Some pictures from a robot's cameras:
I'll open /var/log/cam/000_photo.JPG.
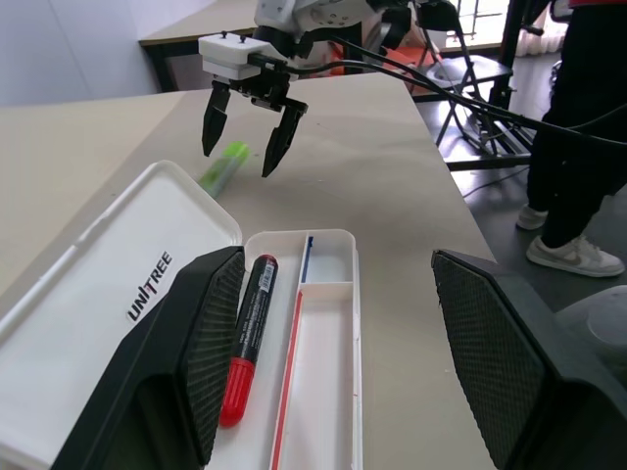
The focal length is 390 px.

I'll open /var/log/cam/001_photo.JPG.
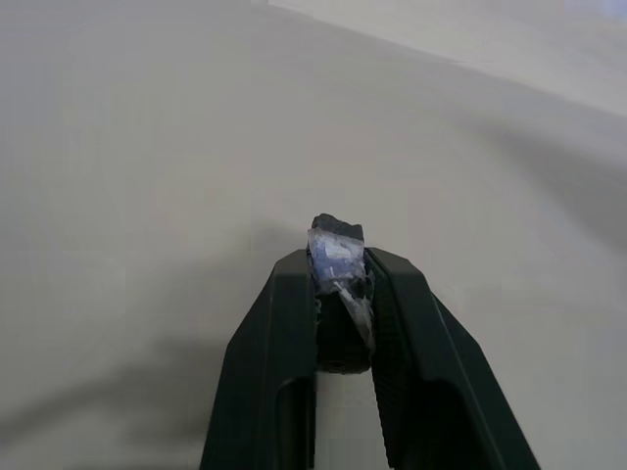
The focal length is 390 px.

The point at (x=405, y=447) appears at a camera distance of 69mm.
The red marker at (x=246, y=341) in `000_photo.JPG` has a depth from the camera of 225mm.
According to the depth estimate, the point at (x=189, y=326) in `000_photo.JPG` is 64mm from the camera.
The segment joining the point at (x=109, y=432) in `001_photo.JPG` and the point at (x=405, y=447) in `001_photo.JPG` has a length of 64mm.
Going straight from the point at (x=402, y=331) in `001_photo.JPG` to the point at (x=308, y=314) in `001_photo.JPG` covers 16mm.
